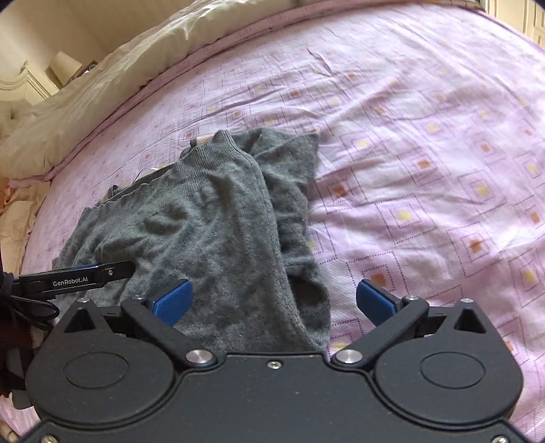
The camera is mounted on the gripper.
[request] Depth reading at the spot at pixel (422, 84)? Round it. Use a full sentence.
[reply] The spot at pixel (422, 84) sits 24 cm from the camera.
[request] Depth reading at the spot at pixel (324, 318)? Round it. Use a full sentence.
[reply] The spot at pixel (324, 318) sits 17 cm from the camera.
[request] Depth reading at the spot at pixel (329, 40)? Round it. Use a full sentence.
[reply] The spot at pixel (329, 40) sits 36 cm from the camera.
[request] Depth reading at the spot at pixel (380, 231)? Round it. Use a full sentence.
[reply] The spot at pixel (380, 231) sits 19 cm from the camera.
